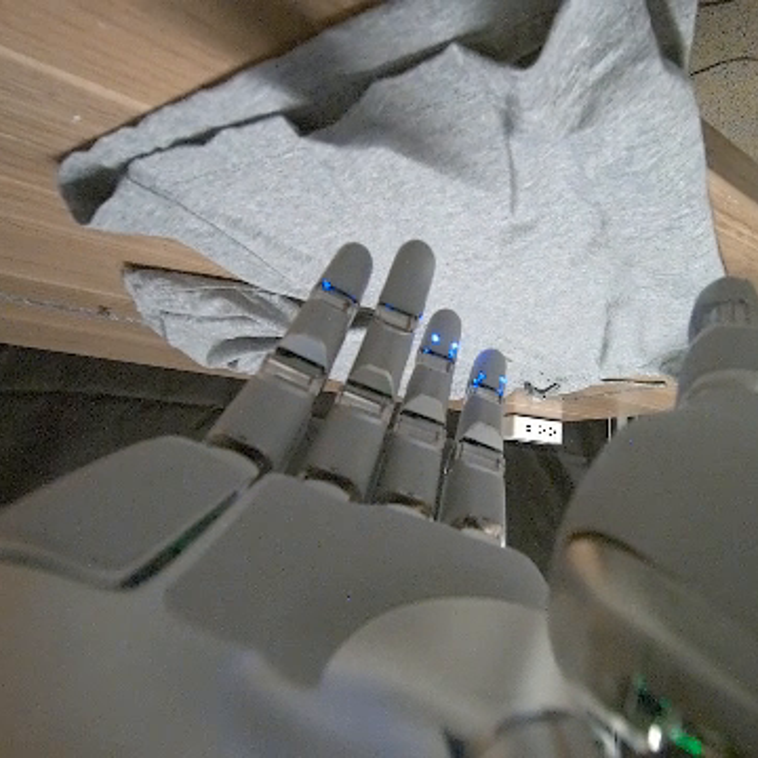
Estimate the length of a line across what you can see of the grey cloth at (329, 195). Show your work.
True size: about 29.8 cm
Edges: (66, 195), (706, 195)
Size in pixels = 706 - 66 = 640 px
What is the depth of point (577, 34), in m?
0.140
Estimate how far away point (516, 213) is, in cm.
23.2
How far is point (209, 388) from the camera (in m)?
0.735
